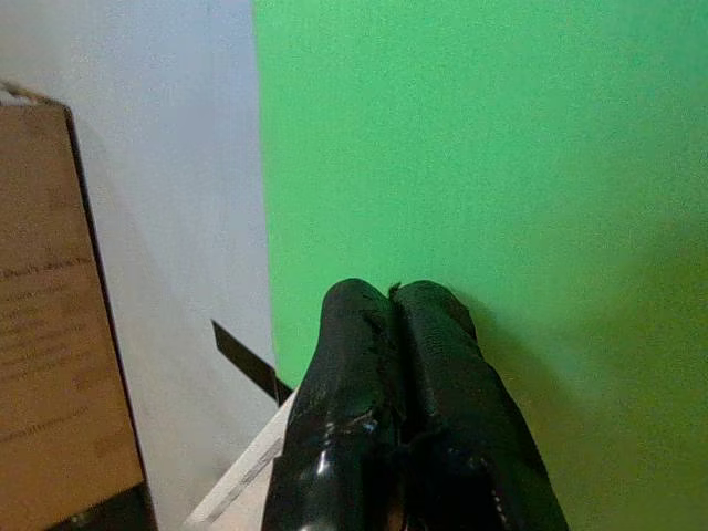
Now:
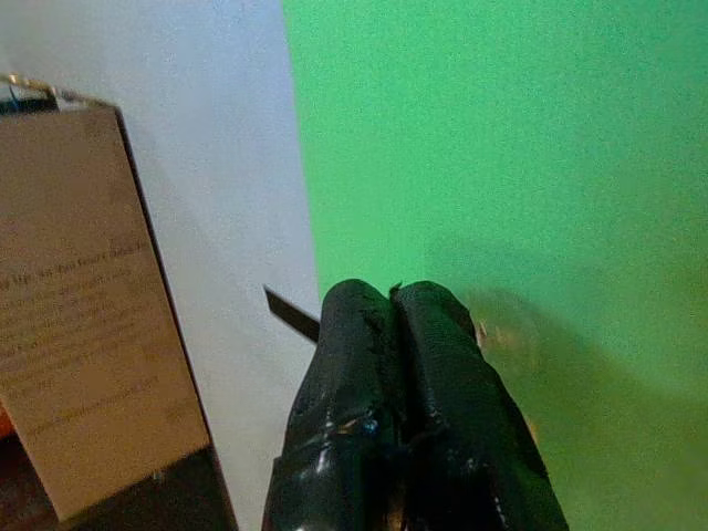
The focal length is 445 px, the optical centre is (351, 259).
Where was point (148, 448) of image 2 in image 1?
[70, 487]
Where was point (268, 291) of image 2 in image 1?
[215, 324]
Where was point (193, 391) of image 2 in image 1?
[128, 422]
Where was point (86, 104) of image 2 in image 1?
[32, 100]
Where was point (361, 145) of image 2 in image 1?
[329, 161]
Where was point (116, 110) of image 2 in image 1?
[66, 108]
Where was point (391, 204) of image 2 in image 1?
[360, 231]
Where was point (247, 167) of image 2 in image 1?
[200, 180]
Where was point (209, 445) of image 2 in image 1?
[143, 482]
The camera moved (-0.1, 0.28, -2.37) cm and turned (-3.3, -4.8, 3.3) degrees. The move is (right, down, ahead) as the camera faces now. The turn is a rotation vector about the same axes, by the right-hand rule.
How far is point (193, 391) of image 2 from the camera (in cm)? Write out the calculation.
In image 1: (128, 422)
Lens distortion: small
With the camera's turn undone = (128, 422) rotated by (3.3, 4.8, -3.3) degrees = (185, 399)
Parallax in x = 185 - 193 = -8 px, too small to triangulate
Depth by eye ≈ 54.1 cm
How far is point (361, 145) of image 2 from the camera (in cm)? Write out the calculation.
In image 1: (329, 161)
Lens distortion: small
With the camera's turn undone = (329, 161) rotated by (3.3, 4.8, -3.3) degrees = (360, 134)
Parallax in y = 134 - 145 = -11 px
Pixels from centre = 134 - 259 = -125 px
Depth = (focal length · move down - pixels from centre · move ahead) / parallax = (445 · 0.28 - (-125) · (-2.37)) / (-11) = (124.6 - 296.25) / (-11) = -171.65 / (-11) = 15.6 cm
